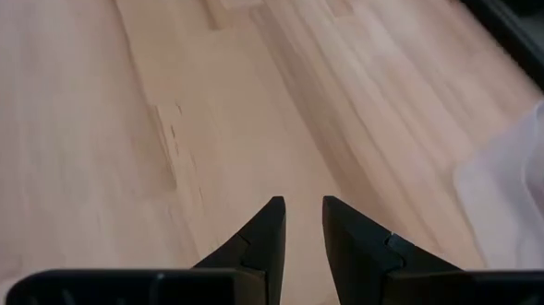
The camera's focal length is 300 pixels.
need distance the spot at <263, 89> to the spot at <196, 203>
Give it in centimeters. Tell me briefly.
Answer: approx 11.2 cm
How far from the camera would you say the spot at <196, 203> is? Give it in centimeters. Tell me briefly.
Answer: Its depth is about 20.5 cm.
Estimate, in the real 3D scene, the distance from the spot at <495, 247> to the spot at <527, 147>. Give it in centimeters. Tell me briefly.
Answer: The distance is about 11.9 cm.
Say the depth of the spot at <291, 47>. Give it in centimeters. Tell me briefly.
Answer: I'd say 28.6 cm.
For this image, determine the depth of the spot at <263, 89>. Give it in centimeters. Tell me briefly.
Answer: Roughly 25.8 cm.
Depth reading at the spot at <495, 247>? Give it in centimeters. Tell me briefly.
Answer: 22.8 cm, roughly.
